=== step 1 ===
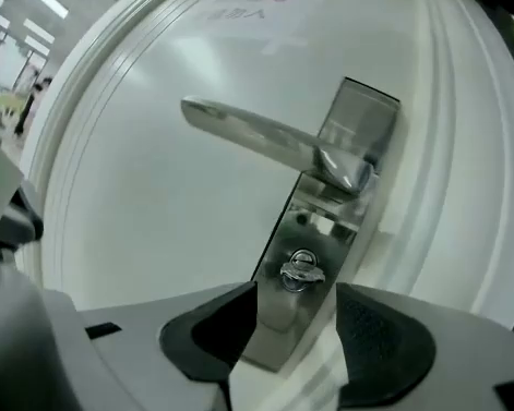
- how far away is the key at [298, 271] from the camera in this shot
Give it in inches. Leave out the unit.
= 5
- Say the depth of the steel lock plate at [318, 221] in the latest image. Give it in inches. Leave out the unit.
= 5
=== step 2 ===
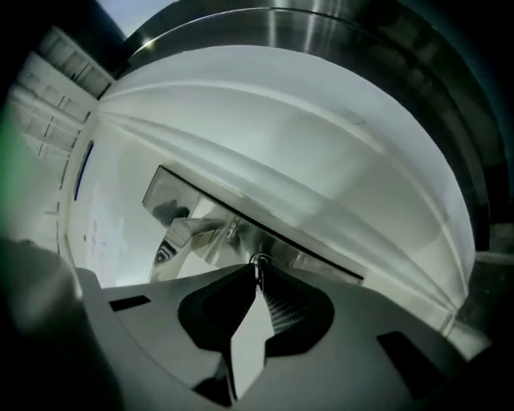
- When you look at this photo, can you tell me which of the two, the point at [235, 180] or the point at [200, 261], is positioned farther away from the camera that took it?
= point at [200, 261]
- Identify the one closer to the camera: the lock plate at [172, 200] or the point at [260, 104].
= point at [260, 104]
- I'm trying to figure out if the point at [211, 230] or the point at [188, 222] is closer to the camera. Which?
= point at [188, 222]
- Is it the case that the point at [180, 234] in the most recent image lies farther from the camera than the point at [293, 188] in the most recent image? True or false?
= False
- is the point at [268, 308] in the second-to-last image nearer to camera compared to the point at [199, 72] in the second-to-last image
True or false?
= True
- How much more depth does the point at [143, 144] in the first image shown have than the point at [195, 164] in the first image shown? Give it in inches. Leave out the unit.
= 1
